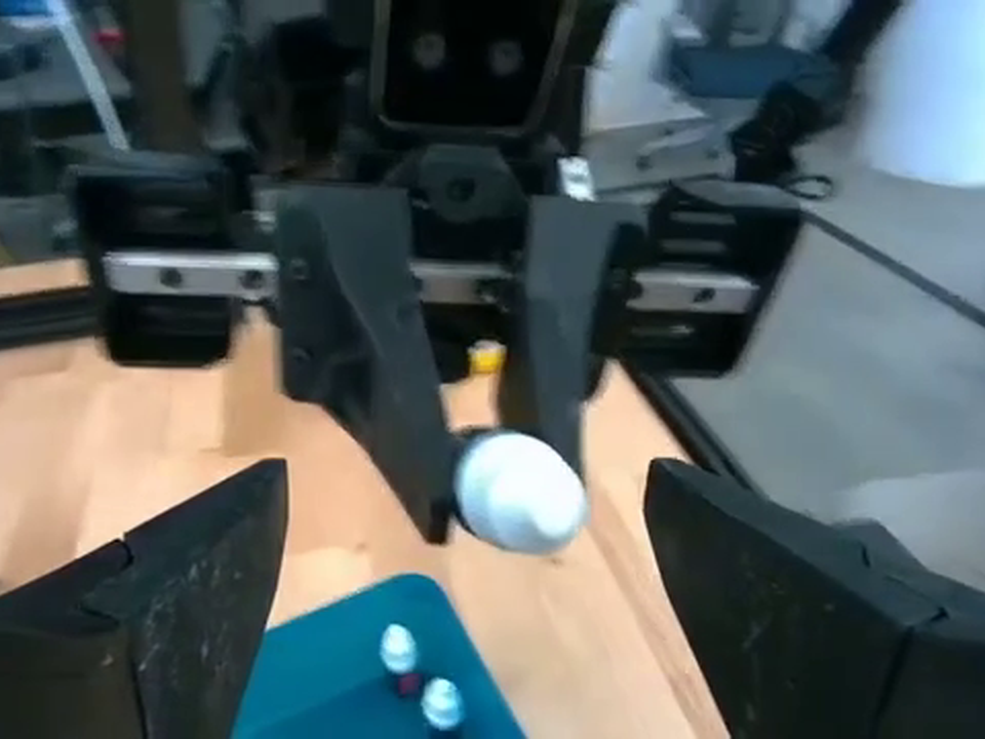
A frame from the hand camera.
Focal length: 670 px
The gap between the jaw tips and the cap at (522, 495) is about 1.2 cm.
